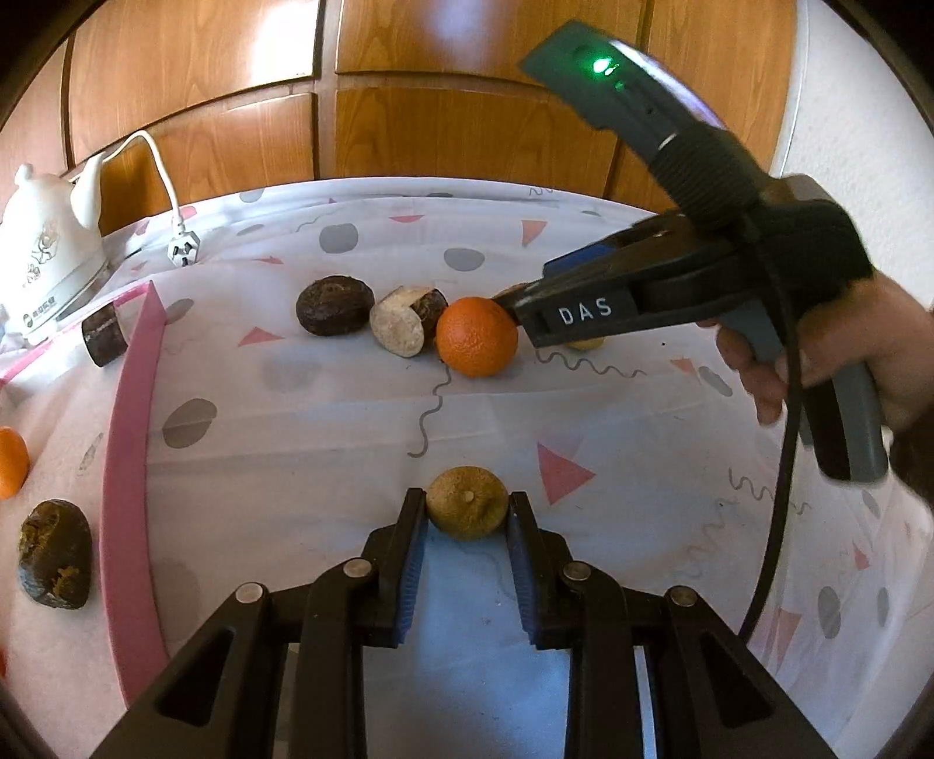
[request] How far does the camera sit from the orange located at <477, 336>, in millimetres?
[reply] 153
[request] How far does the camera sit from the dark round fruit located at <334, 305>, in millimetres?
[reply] 170
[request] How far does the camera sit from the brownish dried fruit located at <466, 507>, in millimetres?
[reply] 105
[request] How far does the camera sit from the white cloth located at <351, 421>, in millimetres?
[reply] 142
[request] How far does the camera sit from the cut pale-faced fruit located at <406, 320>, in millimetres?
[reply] 160
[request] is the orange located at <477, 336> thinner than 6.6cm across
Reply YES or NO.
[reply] YES
